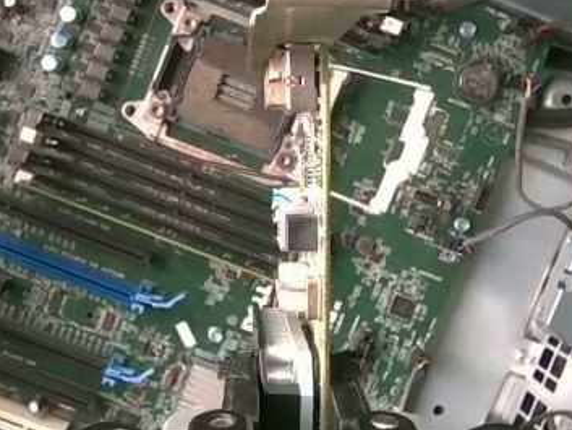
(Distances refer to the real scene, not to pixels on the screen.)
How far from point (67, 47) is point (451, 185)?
20.9 cm

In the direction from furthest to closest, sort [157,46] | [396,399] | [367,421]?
[396,399], [157,46], [367,421]

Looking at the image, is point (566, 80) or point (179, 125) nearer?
point (179, 125)

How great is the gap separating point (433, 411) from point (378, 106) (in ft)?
0.564

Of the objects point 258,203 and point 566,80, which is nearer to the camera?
point 258,203

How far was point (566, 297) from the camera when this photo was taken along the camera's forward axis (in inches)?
10.37

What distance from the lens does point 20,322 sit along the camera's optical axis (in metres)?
0.327

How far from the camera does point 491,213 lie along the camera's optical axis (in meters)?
0.344

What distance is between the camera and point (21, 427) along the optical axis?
32.1cm

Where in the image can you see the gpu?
(297, 224)

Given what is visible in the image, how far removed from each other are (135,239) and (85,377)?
78mm

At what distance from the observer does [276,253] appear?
1.081ft

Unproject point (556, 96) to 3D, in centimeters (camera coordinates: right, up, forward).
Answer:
(14.7, 6.5, 35.1)

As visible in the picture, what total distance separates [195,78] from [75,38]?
0.064 meters

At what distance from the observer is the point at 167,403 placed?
0.337 meters

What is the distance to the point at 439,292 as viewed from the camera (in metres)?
0.343

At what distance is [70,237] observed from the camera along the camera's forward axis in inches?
12.66

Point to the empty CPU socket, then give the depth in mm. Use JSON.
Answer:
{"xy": [198, 77], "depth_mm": 320}

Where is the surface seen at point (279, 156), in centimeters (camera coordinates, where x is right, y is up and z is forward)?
(-0.3, 3.0, 32.4)
